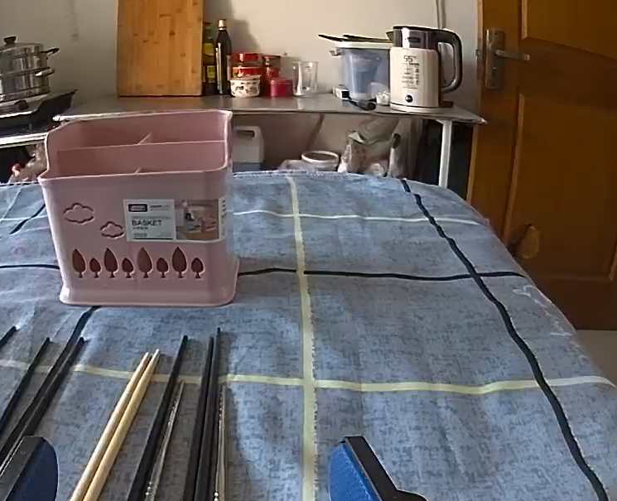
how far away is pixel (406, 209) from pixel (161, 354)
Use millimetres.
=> 403 mm
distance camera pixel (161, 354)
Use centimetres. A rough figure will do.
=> 33 cm
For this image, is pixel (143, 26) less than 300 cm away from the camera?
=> Yes
